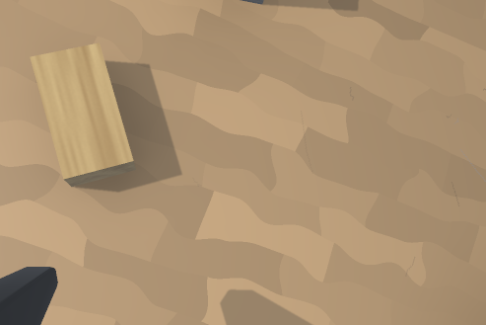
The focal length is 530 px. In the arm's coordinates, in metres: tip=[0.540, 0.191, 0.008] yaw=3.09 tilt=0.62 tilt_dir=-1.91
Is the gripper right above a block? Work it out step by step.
Block: pixel (83, 115)
Spot straight below the gripper: (241, 276)
Offset right in the image ≈ -0.052 m
Offset up in the image ≈ 0.047 m
Image right, in the arm's axes = (cos(yaw), sin(yaw)) = (cos(3.09), sin(3.09)) = (-0.999, 0.052)
Image up, in the arm's axes = (-sin(yaw), cos(yaw)) = (-0.052, -0.999)
Move = offset right × image right + offset up × image up = -0.052 × (-0.999, 0.052) + 0.047 × (-0.052, -0.999) = (0.050, -0.050) m
New position = tip + move = (0.540, 0.191) + (0.050, -0.050) = (0.590, 0.141) m
Distance to move = √(0.050² + (-0.050)²) = 0.071 m
Lined up (within 0.02 m)? 0.071 ≥ 0.02, so no
